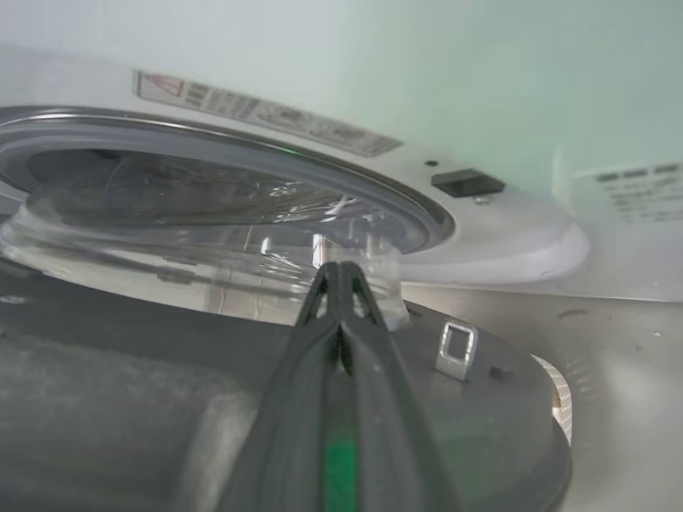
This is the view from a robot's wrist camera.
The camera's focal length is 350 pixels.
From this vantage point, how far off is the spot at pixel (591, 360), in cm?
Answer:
50.1 cm
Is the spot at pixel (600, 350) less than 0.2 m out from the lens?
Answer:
No
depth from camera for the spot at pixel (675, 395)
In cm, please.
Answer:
43.3 cm
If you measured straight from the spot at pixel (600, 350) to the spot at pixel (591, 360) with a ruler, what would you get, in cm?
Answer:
1.8 cm
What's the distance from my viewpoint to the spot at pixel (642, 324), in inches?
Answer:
18.4 in
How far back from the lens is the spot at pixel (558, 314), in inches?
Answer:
21.1 in
